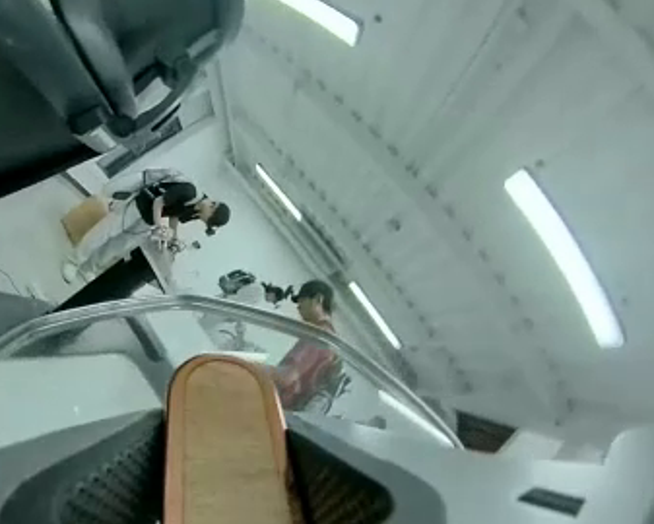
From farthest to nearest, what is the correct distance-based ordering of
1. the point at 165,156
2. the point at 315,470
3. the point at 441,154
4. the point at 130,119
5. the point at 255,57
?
the point at 165,156, the point at 255,57, the point at 441,154, the point at 130,119, the point at 315,470

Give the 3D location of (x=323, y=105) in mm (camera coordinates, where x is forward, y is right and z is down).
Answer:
(2715, 29, -1507)

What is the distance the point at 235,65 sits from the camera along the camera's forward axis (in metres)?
3.405

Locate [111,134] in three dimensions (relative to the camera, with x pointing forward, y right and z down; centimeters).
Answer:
(23.1, -21.2, -13.8)

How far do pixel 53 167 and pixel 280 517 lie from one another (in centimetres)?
59.1

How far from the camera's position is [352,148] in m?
2.992

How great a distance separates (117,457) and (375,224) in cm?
363.7

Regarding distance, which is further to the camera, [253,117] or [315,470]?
[253,117]

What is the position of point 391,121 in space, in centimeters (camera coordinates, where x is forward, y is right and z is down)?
(243.8, 58.4, -116.7)

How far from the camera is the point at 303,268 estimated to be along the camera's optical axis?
4.837 m

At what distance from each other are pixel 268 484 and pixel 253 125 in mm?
4920

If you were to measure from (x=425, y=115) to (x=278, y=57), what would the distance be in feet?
5.798

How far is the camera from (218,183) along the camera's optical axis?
4.776m

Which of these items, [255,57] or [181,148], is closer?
[255,57]

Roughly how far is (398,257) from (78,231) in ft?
11.462

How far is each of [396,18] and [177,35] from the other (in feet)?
6.961

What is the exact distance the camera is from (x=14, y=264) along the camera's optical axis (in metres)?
1.109

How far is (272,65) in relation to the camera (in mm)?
2760

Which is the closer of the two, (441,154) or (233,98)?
(441,154)

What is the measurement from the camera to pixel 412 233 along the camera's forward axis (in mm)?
3160

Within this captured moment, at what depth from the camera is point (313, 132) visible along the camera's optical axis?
3320 millimetres

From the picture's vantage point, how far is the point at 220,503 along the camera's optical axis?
2.59 inches

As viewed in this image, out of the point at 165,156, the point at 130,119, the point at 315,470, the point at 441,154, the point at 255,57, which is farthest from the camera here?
the point at 165,156
